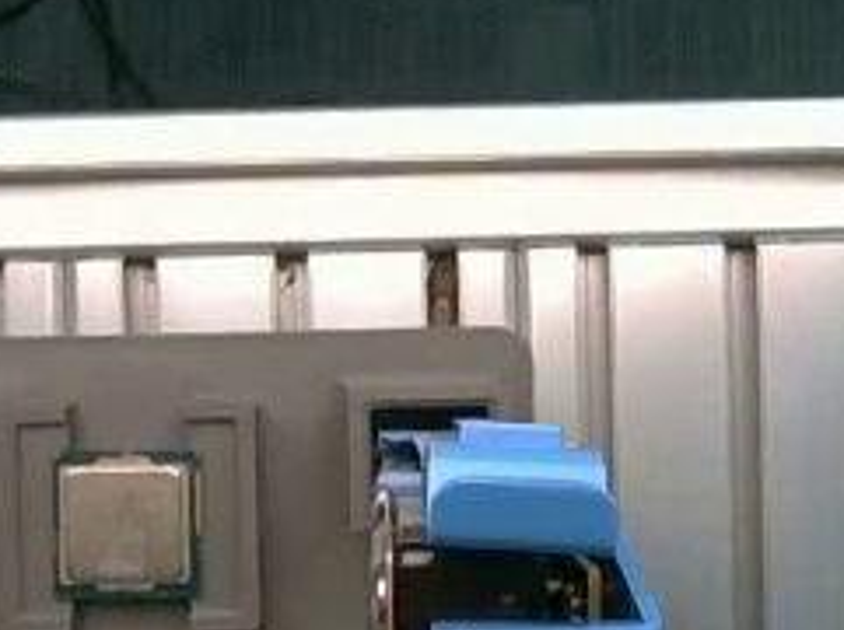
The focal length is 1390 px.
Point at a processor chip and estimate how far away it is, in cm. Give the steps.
Position in the image: (120, 505)
Opposite edges: (127, 456), (127, 600)
Size in the image = 600 - 456 = 144 px
Physical size ~ 3.6 cm
Distance = focal length * physical size / size in the image = 1390 * 3.6 / 144 = 34.8 cm
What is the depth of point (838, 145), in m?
0.37
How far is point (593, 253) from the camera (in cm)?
37.2
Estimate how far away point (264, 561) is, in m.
0.36
